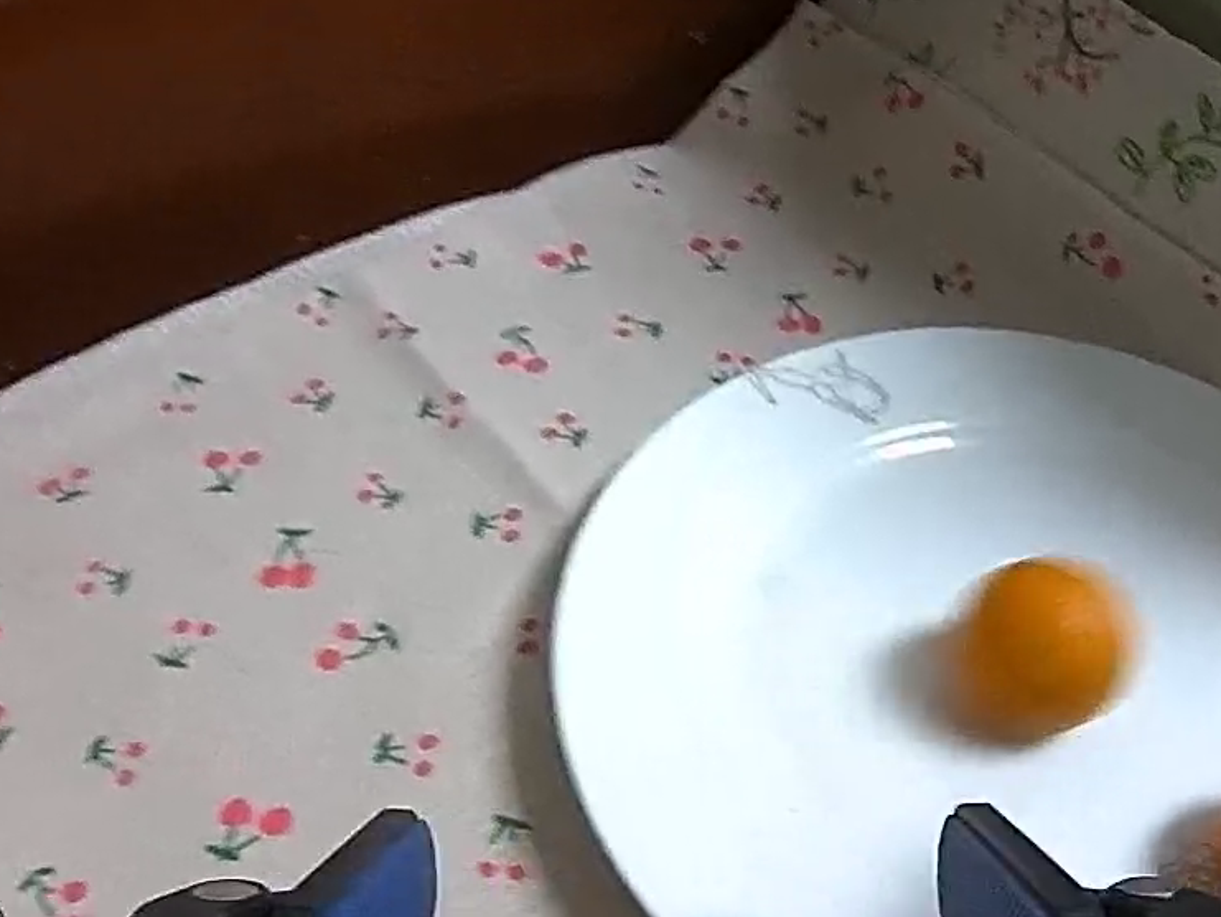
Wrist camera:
**Which way along the image's horizontal axis does the white plate at column 765, row 576 need to go to meet the orange at column 1038, row 650? Select left or right.
(a) right (b) left**
(a)

**From this view, does the orange at column 1038, row 650 appear wider than 5 cm?
(a) Yes (b) No**
(b)

